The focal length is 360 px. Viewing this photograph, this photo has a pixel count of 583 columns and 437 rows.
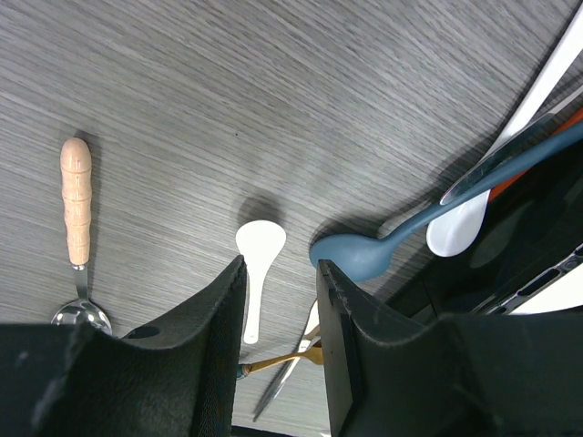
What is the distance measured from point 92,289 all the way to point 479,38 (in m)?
0.235

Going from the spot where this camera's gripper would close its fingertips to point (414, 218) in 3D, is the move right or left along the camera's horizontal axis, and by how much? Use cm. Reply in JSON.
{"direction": "right", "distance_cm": 6.4}

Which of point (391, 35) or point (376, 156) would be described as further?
point (376, 156)

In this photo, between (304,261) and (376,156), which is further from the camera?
(304,261)

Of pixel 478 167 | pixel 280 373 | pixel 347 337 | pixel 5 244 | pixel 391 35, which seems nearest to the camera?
pixel 347 337

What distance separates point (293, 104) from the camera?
0.480 feet

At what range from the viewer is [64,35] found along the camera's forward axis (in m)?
0.126

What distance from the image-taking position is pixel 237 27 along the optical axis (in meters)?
0.127

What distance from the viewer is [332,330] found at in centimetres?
9.6

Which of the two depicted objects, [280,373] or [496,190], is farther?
[280,373]

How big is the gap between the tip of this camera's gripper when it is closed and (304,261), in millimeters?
59

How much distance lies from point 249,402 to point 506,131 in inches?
11.86

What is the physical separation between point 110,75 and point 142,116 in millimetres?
18

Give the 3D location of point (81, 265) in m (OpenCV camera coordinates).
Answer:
(-0.112, 0.024, 0.188)

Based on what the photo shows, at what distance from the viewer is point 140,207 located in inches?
6.96

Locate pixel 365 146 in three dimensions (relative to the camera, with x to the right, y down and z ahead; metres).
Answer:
(0.033, -0.033, 0.160)

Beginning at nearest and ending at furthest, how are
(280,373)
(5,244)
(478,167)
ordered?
(478,167) < (5,244) < (280,373)

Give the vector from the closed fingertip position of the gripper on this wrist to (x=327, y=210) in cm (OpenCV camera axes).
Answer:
(2.1, -2.3, 3.4)

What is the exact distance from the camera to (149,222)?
0.601 feet

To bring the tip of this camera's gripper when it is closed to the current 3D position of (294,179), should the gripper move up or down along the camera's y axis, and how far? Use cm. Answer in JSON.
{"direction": "up", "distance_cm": 3.8}

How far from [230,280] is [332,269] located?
36 mm

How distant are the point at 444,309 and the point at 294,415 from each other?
0.234 metres

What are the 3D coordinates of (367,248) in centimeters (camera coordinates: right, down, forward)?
(3.8, 1.4, 18.1)

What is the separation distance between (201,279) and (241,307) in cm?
9.9

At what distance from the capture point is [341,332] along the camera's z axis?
82 mm

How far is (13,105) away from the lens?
0.463 feet

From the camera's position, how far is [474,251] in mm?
187
